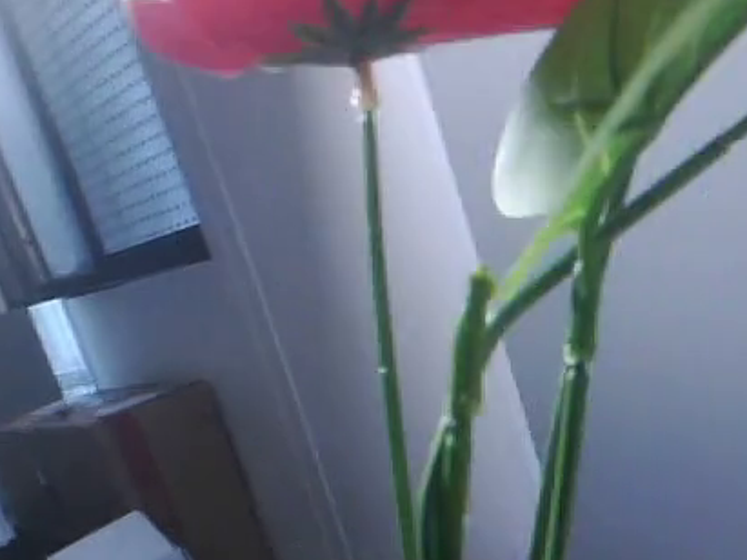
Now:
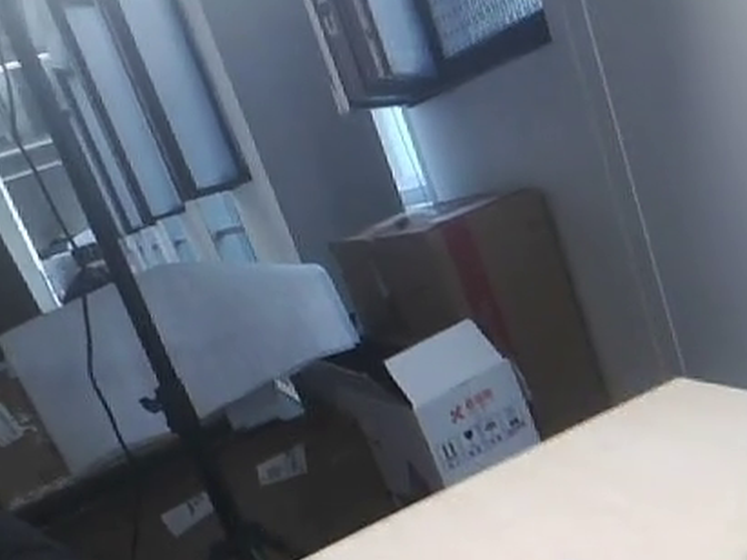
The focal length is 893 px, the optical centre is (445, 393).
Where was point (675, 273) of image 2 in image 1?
[332, 462]
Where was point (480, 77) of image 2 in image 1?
[144, 279]
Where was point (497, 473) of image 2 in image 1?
out of view
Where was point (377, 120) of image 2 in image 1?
[33, 313]
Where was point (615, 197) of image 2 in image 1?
[276, 394]
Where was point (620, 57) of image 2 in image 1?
[274, 279]
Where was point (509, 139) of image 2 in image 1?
[175, 336]
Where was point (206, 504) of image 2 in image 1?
out of view
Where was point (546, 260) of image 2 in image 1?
[214, 449]
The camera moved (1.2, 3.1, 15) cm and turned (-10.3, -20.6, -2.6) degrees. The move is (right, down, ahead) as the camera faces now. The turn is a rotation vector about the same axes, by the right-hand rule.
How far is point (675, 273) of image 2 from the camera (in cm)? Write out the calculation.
In image 1: (332, 462)
Lens distortion: small
Without the rotation = (332, 462) rotated by (10.3, 20.6, 2.6) degrees = (659, 301)
Parallax in y = 301 - 273 = 28 px
Pixels from centre = 301 - 393 = -92 px
Depth = (focal length * move down - pixels from centre * move ahead) / parallax = (893 * 3.1 - (-92) * 15) / 28 = (2768.3 - (-1380)) / 28 = 4148.3 / 28 = 148.2 cm
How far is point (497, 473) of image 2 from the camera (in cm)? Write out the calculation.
In image 1: out of view, so can't triangulate
Estimated depth: about 83.7 cm
